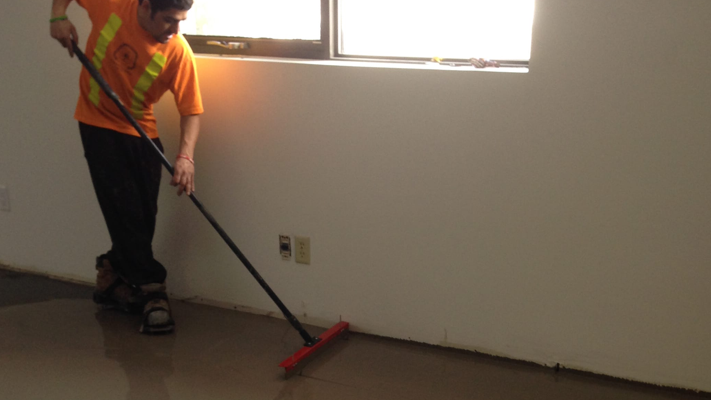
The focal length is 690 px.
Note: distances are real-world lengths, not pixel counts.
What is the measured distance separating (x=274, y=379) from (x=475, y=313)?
69 centimetres

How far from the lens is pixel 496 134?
83.5 inches

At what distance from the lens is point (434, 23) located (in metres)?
2.25

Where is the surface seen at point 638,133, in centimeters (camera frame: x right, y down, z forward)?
(80, -19, 196)

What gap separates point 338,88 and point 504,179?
24.6 inches

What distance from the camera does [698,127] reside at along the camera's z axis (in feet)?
6.20

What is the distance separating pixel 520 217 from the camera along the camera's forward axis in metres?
2.16

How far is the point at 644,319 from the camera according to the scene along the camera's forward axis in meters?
2.07

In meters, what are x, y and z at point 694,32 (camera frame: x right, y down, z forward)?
(0.89, -0.44, 1.84)

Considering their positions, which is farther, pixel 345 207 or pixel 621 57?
pixel 345 207

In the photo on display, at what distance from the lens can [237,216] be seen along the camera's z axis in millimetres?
2611

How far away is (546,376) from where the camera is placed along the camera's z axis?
85.9 inches

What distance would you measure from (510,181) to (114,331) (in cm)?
152

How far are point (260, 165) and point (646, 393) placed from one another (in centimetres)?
147

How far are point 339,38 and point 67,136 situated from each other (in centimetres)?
127

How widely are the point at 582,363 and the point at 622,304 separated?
238 millimetres

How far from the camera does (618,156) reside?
1.99m

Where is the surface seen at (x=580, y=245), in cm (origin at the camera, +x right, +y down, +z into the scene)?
(68, 14, 209)

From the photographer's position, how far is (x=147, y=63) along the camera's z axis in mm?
2305

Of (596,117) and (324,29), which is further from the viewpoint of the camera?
(324,29)

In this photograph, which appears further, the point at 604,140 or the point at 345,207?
the point at 345,207
